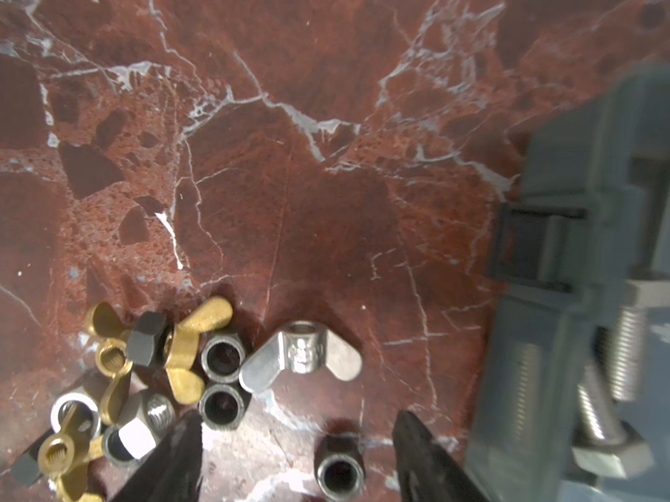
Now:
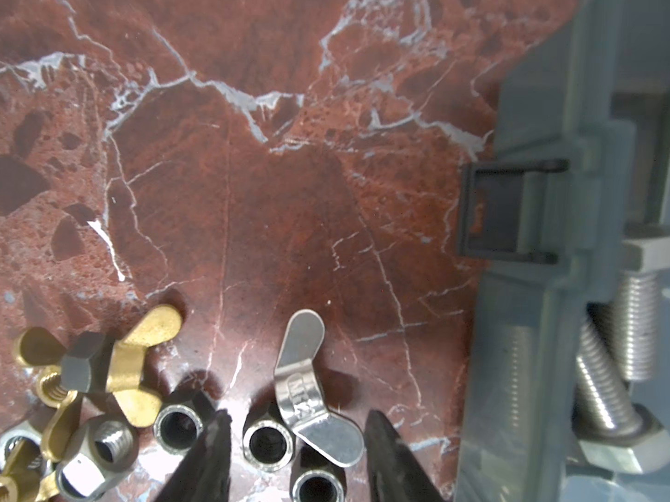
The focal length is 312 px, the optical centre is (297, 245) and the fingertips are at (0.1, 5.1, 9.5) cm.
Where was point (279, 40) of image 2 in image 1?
[344, 76]
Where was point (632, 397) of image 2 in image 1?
[619, 414]
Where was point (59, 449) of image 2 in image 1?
[114, 414]
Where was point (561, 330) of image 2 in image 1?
[572, 349]
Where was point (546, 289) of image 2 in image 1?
[562, 314]
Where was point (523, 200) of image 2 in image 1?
[547, 238]
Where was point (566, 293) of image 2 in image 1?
[577, 318]
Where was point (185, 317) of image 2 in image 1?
[234, 308]
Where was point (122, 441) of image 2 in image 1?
[164, 415]
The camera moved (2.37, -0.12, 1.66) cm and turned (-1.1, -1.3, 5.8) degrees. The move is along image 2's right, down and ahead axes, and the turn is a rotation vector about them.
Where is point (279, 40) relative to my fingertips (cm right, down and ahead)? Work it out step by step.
Match in image 1: (344, 76)
Lens distortion: small
Without the rotation = (344, 76) rotated by (1.1, 1.3, -5.8) degrees = (334, 63)
Parallax in x = 334 - 279 = 55 px
Pixels from centre = 334 - 297 = 37 px
Depth = (focal length * move right - pixels from centre * move ahead) / parallax = (312 * 2.37 - 37 * 1.66) / 55 = (739.44 - 61.42) / 55 = 678.02 / 55 = 12.3 cm
Right of the camera: about -0.7 cm
Down from the camera: about -7.5 cm
From the fingertips = (right, down, depth) - fingertips = (-0.7, -7.5, 12.3) - (0.1, 5.1, 9.5) = (-0.8, -12.6, 2.8) cm
Between the fingers? no
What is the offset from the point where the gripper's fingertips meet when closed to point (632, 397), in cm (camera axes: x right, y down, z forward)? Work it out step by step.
Match in image 1: (619, 414)
Lens distortion: small, but non-square pixels can throw off triangulation
Depth by eye: about 11.8 cm
Right of the camera: about 12.7 cm
Down from the camera: about 5.4 cm
From the fingertips = (right, down, depth) - fingertips = (12.7, 5.4, 11.8) - (0.1, 5.1, 9.5) = (12.6, 0.3, 2.3) cm
Between the fingers? no
